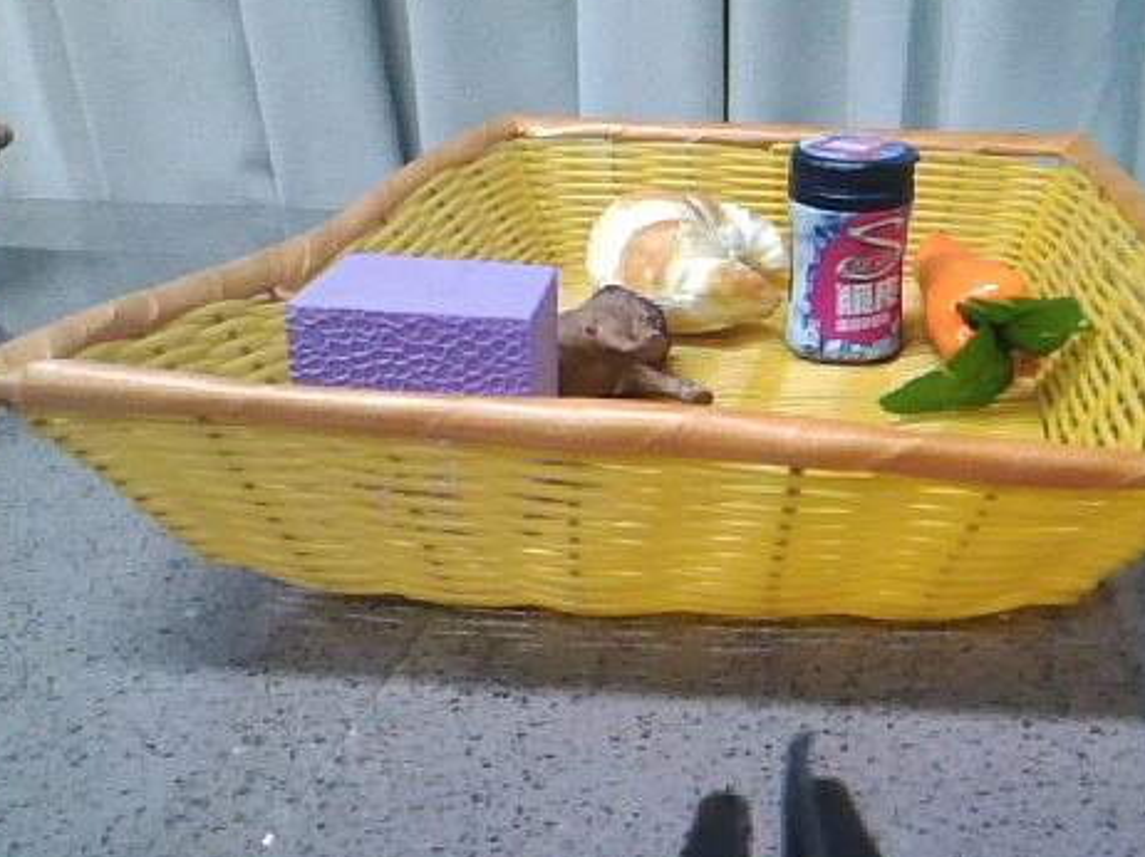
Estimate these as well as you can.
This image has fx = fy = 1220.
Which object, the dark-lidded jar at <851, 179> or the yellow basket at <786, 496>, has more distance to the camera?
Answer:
The dark-lidded jar
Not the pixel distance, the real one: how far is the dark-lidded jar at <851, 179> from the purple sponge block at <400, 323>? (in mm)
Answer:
200 mm
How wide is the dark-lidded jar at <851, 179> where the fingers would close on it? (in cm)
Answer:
4.1 cm
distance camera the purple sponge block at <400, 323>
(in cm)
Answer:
30.5 cm
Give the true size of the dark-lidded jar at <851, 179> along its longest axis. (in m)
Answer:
0.084 m
